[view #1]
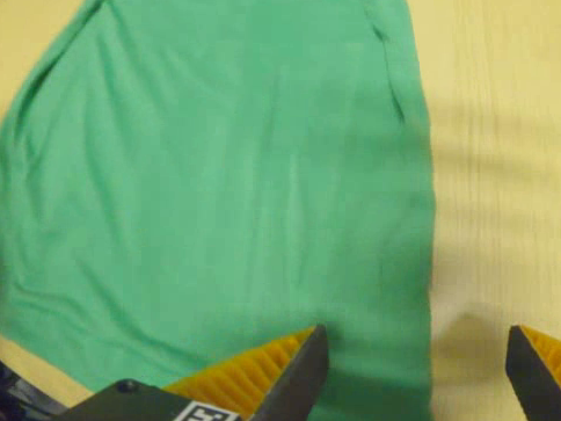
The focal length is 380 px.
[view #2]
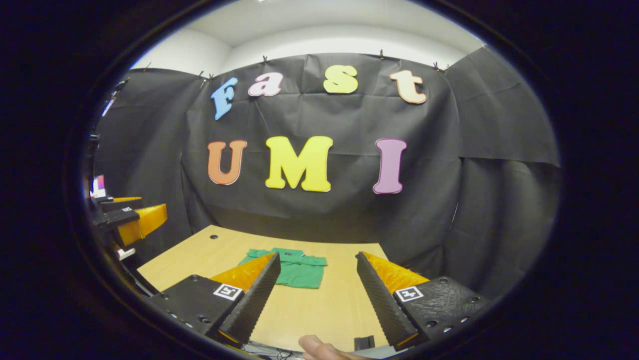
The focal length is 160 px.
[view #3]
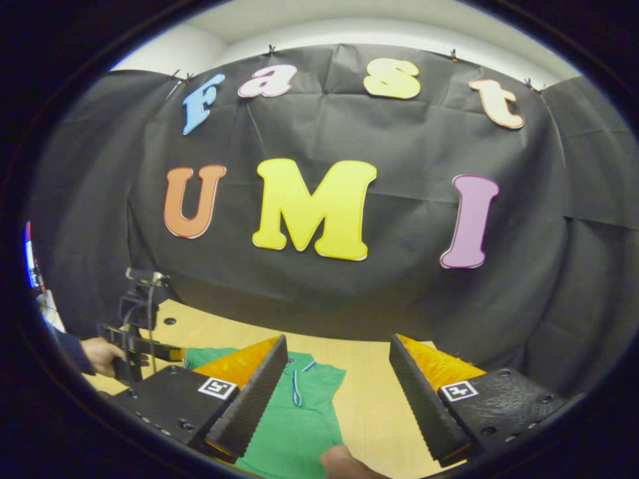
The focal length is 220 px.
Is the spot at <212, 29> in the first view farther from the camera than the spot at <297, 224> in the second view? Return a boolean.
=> False
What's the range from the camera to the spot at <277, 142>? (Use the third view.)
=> 60.5 centimeters
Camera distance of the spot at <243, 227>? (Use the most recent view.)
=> 65.1 centimeters
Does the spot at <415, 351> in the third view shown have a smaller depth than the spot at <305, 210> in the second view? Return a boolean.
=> True
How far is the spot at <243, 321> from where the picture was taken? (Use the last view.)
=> 72.4 centimeters
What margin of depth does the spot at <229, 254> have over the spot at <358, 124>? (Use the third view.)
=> 11.9 centimeters
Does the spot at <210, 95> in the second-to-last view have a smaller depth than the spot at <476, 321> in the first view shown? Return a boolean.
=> False
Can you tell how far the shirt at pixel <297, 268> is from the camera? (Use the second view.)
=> 62.4 centimeters
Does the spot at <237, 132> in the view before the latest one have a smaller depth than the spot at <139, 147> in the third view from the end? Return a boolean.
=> False
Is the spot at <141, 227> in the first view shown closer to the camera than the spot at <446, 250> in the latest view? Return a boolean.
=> True
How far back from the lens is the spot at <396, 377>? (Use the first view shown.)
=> 15.9 centimeters
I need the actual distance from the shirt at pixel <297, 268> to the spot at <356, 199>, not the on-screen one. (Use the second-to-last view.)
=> 47.3 centimeters
